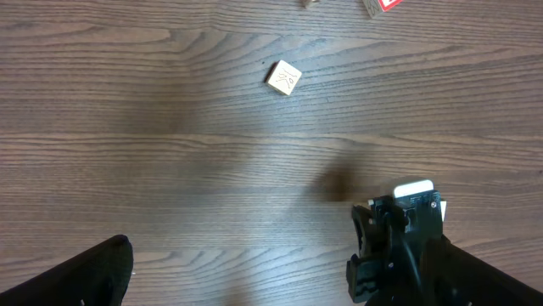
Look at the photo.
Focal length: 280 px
How wide is the pale cream wooden cube seen at (285, 75), so I know how far to open the claw? Reply in plain English.

Maybe 30 millimetres.

